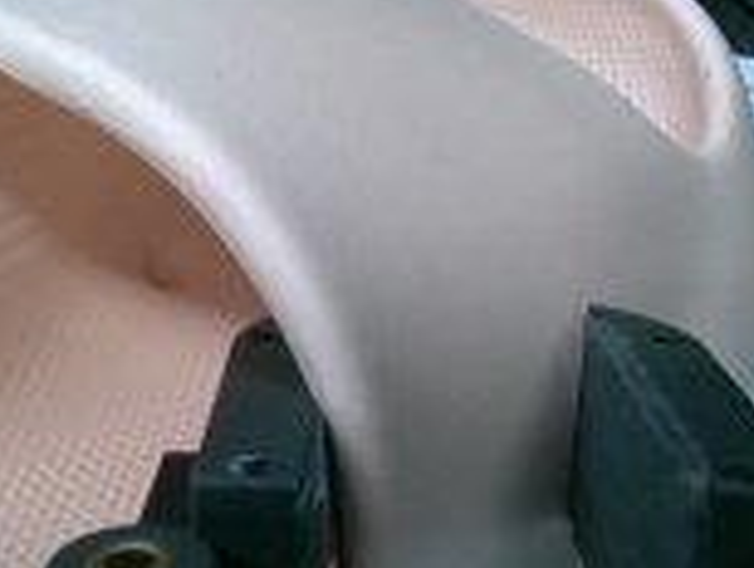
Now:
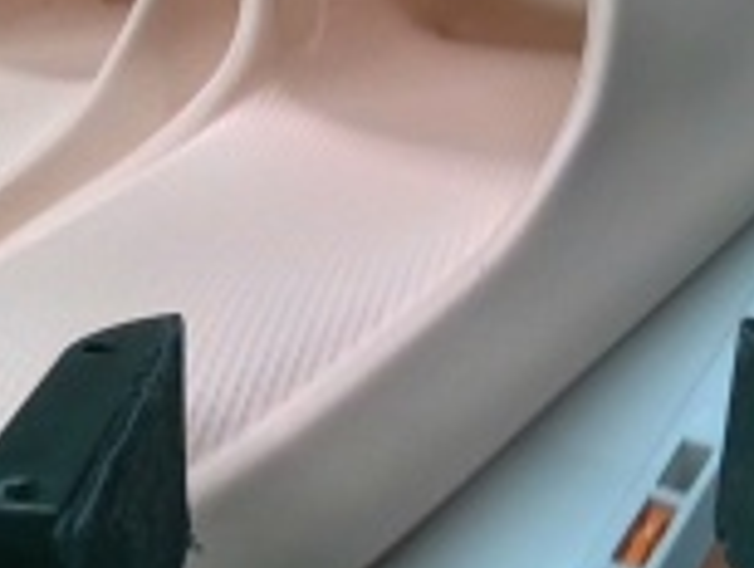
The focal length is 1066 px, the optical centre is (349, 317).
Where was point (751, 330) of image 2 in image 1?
on the gripper
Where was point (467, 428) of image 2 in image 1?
out of view
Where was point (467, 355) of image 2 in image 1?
out of view
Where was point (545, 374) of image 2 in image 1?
out of view
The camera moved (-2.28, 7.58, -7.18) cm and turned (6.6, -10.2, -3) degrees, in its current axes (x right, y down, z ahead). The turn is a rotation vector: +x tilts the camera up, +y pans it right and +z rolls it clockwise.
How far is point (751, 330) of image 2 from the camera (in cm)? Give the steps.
Match in image 1: it moves with the camera, so can't triangulate
Depth by eye ≈ 9.4 cm
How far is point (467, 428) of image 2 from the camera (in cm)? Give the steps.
Match in image 1: out of view, so can't triangulate
Depth by eye ≈ 14.4 cm
